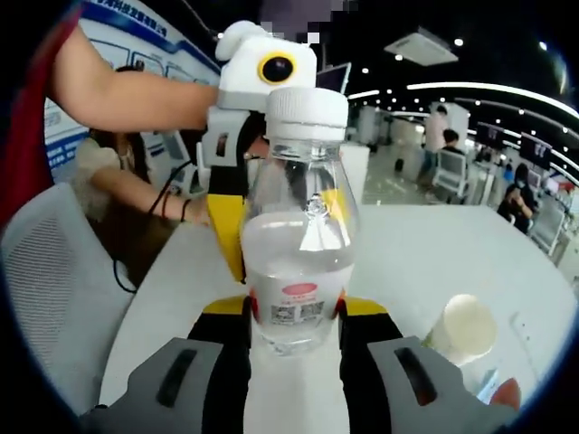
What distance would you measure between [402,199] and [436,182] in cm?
64.4

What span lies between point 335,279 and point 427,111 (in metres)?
4.987

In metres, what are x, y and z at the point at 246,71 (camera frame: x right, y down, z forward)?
(-0.032, -0.098, 0.104)

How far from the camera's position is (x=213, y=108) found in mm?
129

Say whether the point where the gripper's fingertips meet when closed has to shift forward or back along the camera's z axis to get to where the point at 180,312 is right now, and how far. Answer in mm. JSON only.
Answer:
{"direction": "forward", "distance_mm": 55}

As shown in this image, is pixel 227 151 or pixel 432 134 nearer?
pixel 227 151

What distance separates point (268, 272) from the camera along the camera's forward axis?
7.3cm

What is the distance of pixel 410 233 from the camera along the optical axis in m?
0.366

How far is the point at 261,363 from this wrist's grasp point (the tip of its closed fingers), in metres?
0.102

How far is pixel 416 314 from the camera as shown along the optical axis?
187 mm

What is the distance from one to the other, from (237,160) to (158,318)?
0.700ft

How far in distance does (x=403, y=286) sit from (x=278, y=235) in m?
0.256

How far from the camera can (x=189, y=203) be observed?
37.5 centimetres

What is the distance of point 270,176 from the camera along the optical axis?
0.235 ft

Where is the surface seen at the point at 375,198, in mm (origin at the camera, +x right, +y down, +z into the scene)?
(1180, -214, 2567)

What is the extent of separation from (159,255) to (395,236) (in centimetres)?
45.4

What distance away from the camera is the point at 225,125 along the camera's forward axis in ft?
0.414

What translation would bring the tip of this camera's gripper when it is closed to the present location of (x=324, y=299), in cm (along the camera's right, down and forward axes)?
(0.3, -1.5, -4.6)

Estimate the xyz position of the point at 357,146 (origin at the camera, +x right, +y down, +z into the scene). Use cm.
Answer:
(62.4, -64.5, 171.2)

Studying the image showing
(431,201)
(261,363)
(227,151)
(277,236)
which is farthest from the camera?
(431,201)

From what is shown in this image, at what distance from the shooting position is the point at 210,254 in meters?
0.291

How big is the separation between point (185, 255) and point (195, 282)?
7.0cm

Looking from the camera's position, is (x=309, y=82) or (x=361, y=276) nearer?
(x=309, y=82)

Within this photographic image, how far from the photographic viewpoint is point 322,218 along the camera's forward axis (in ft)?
0.228

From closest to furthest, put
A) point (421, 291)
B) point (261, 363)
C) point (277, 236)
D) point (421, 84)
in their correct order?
point (277, 236) < point (261, 363) < point (421, 291) < point (421, 84)

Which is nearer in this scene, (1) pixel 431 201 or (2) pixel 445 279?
(2) pixel 445 279

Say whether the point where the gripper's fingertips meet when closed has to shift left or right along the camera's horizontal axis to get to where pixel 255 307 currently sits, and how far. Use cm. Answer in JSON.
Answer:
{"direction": "left", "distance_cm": 3.1}
